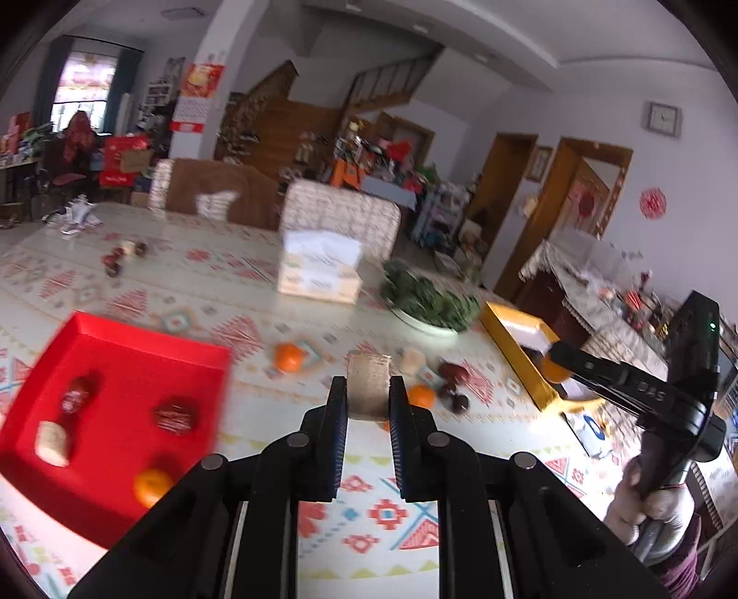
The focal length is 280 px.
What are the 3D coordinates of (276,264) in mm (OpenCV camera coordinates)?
(-185, -93, 549)

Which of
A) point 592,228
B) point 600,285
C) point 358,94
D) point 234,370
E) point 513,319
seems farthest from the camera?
point 358,94

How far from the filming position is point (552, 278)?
1596mm

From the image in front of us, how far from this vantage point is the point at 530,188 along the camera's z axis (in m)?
2.55

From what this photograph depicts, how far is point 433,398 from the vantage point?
1.107 feet

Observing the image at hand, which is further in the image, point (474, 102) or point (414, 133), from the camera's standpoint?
point (414, 133)

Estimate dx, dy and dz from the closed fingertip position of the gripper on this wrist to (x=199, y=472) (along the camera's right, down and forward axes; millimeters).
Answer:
(-45, 9, -73)

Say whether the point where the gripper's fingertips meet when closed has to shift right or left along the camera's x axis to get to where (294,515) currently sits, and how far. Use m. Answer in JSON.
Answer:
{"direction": "left", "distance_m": 0.017}

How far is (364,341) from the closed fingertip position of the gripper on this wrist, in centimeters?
30.3

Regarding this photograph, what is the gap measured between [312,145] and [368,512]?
148.60 inches

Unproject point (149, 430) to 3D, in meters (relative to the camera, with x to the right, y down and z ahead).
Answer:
(-0.204, 0.112, 0.189)

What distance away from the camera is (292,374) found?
1.079 ft

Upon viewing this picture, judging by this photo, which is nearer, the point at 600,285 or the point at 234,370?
the point at 234,370

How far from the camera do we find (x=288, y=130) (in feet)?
10.76

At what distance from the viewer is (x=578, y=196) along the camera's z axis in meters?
2.32

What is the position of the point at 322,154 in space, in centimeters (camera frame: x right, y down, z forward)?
(-51.6, -175.6, 282.3)

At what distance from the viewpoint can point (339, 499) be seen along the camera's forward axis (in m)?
0.21

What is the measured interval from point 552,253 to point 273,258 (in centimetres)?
181.5

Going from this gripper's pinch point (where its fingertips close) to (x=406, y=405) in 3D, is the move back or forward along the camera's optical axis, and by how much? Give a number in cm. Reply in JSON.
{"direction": "back", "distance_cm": 3.9}

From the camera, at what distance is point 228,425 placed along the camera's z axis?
0.24 meters

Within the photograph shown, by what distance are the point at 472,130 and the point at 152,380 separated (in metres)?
5.25

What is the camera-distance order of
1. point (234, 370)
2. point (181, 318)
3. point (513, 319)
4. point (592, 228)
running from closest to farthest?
point (234, 370)
point (181, 318)
point (513, 319)
point (592, 228)

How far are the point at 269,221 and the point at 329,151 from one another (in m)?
2.27

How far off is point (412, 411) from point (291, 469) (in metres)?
0.04

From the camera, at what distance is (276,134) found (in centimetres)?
321.4

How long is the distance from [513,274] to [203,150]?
3.30m

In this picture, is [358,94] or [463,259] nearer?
[463,259]
